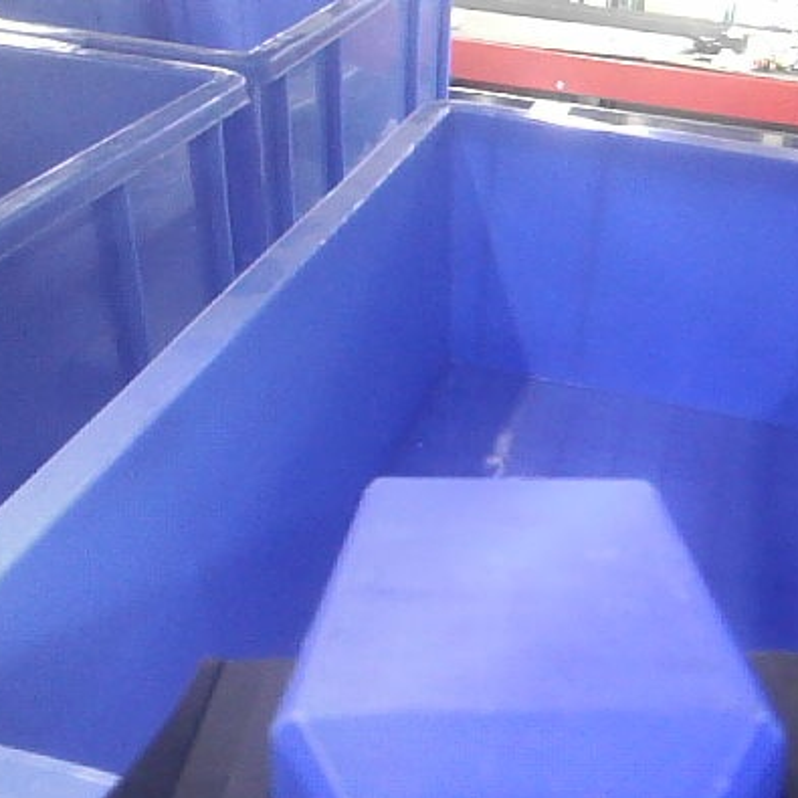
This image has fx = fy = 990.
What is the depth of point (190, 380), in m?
0.33
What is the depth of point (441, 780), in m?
0.07
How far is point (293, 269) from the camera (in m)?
0.40
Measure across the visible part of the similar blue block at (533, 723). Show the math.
True size ≈ 3.7 cm
Edges: (275, 723), (778, 723)
Apparent size = 778 - 275 = 503 px
